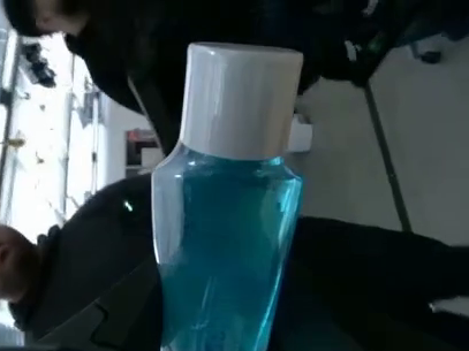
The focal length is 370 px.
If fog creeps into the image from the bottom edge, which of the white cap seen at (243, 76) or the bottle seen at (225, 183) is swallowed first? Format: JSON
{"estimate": "the bottle"}
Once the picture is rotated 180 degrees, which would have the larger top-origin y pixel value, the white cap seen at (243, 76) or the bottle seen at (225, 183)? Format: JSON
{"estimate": "the white cap"}
